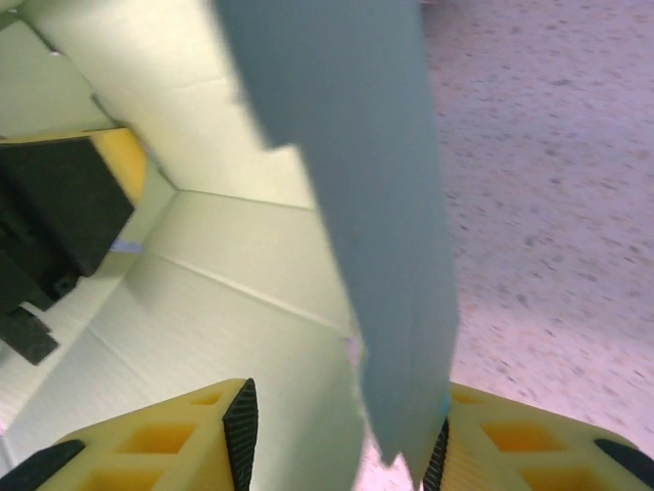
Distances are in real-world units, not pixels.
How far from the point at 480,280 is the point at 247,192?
132 millimetres

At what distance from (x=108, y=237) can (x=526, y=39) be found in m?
0.258

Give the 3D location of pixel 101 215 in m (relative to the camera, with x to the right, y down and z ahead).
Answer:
(-0.097, -0.015, 0.169)

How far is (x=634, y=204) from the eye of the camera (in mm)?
204

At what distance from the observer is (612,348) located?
7.54 inches

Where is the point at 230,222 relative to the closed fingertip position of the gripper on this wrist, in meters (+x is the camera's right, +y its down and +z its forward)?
(-0.050, -0.048, 0.106)

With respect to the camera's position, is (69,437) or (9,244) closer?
(69,437)

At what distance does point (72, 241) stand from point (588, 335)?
23.9 centimetres

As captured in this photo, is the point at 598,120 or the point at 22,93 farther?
the point at 598,120

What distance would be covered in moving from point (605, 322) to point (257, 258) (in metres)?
0.172

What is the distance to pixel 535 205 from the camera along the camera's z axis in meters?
0.218

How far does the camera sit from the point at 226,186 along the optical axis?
0.199 meters

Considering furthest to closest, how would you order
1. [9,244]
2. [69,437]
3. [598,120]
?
1. [598,120]
2. [9,244]
3. [69,437]

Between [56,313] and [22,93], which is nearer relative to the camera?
[22,93]

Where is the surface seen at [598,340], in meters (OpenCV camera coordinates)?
(0.132, 0.044, 0.194)

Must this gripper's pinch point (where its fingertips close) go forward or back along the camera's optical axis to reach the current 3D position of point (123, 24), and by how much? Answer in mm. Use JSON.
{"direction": "forward", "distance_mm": 40}

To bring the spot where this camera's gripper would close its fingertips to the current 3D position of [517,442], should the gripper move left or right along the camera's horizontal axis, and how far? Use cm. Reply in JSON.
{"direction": "right", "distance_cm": 3.2}

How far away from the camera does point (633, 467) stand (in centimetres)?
5.5

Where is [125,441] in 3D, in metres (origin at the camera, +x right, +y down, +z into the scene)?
(-0.033, 0.031, 0.065)

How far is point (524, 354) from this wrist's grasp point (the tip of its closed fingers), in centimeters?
14.8

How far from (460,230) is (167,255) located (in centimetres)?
15.9

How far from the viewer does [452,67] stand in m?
0.252

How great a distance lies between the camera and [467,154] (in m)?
0.236

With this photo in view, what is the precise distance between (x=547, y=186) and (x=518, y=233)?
3.1 cm

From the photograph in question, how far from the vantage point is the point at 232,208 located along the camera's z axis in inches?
7.98

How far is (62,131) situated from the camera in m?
0.174

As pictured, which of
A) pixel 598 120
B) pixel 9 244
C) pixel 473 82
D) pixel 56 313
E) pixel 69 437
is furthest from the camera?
pixel 473 82
